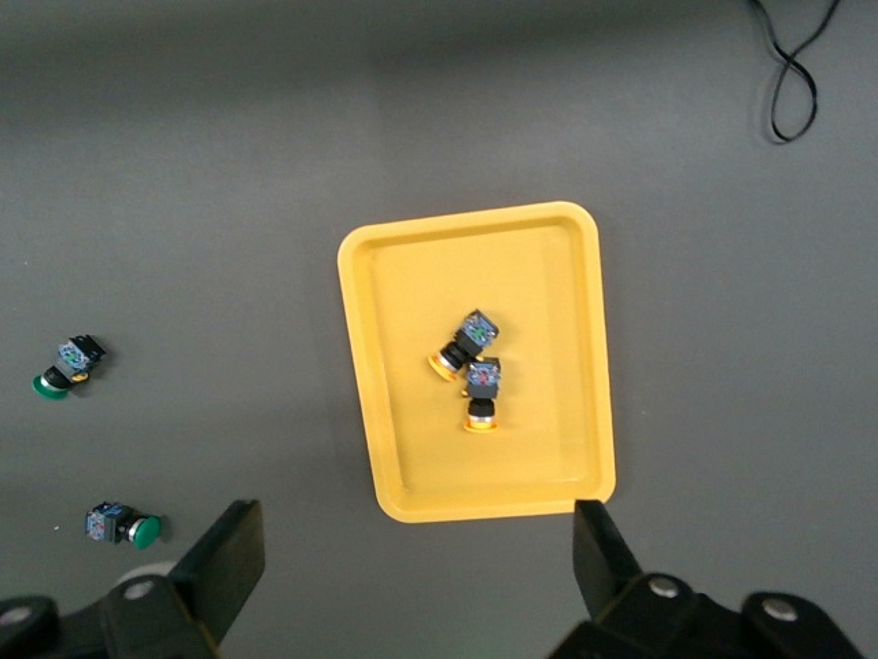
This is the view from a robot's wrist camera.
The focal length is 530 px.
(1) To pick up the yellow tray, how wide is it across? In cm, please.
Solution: Roughly 26.8cm
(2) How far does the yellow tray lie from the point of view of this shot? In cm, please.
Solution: Roughly 56.2cm
